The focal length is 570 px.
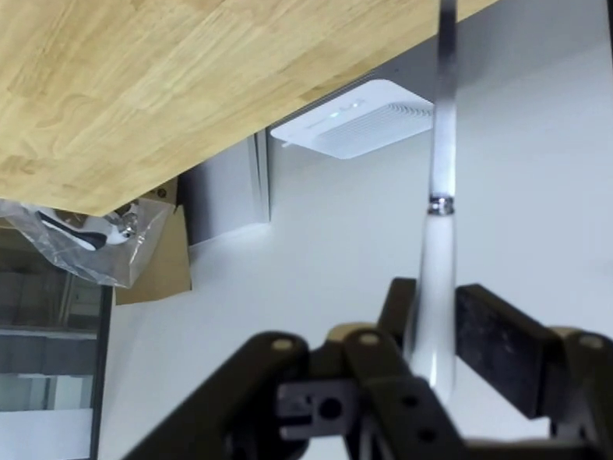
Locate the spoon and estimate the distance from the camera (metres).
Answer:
[440,256], 0.160 metres

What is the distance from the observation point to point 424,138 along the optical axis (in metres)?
1.26

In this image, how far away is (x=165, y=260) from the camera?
6.474 feet

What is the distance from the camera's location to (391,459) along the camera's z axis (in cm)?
8.7

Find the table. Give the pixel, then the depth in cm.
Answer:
(91, 68), 62.5 cm

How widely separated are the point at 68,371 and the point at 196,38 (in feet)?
15.50

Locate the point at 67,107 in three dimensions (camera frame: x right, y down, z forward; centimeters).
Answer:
(-29.1, -14.8, 71.8)

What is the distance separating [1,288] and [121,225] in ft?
10.01

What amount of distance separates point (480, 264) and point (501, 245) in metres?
0.06

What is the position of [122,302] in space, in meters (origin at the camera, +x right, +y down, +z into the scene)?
(-0.747, 0.296, 2.362)

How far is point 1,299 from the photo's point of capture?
4.64 metres

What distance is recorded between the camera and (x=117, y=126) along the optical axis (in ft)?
2.52

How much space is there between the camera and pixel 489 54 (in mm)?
1157

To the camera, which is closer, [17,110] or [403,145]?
[17,110]

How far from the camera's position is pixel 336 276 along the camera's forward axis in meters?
1.44

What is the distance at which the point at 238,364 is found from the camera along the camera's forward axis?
11.5 cm

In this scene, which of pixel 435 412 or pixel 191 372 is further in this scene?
pixel 191 372

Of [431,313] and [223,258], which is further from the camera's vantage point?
[223,258]

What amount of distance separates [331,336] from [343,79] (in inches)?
20.92
